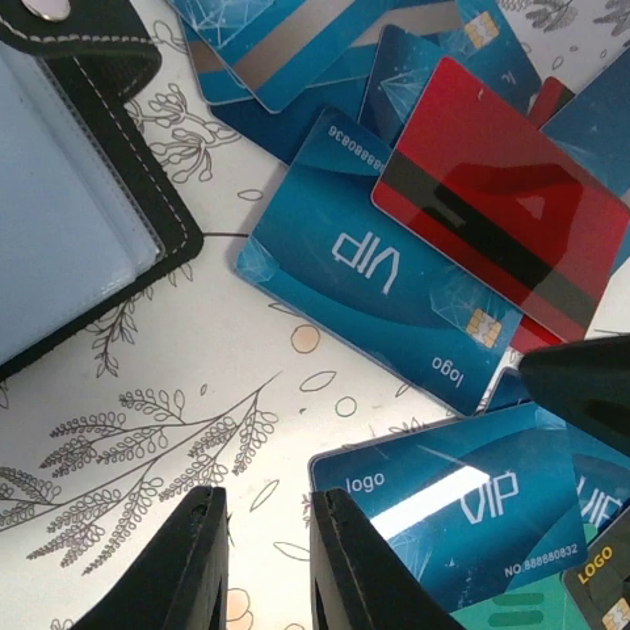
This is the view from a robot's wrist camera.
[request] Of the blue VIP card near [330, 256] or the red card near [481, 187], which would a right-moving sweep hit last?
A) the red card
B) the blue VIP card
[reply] A)
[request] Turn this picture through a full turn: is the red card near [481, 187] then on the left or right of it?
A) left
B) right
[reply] B)
